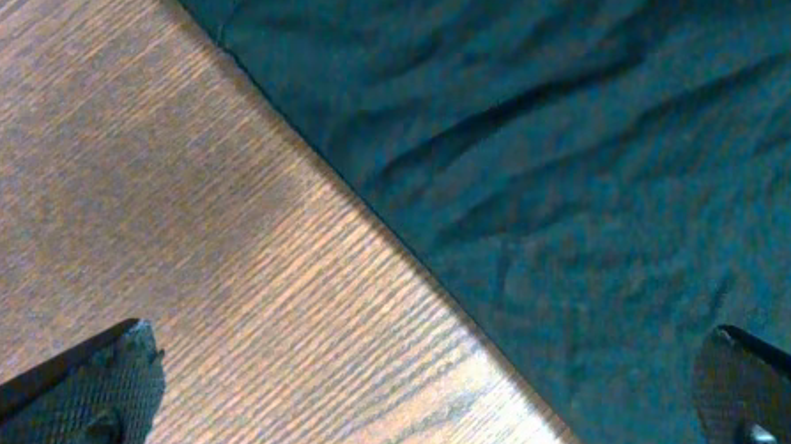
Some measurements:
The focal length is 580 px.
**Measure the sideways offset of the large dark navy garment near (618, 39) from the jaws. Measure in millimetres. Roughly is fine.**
68 to the right

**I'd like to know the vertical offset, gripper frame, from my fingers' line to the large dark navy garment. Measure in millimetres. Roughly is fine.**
19 up

